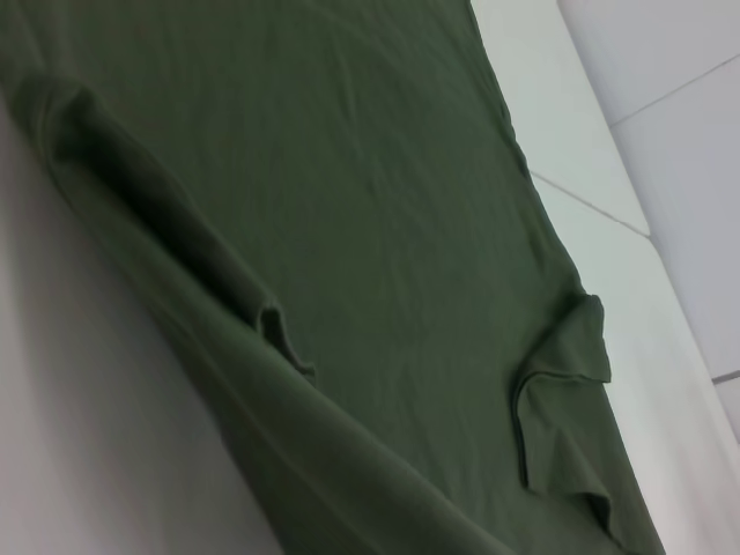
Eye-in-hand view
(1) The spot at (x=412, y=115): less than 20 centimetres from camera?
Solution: no
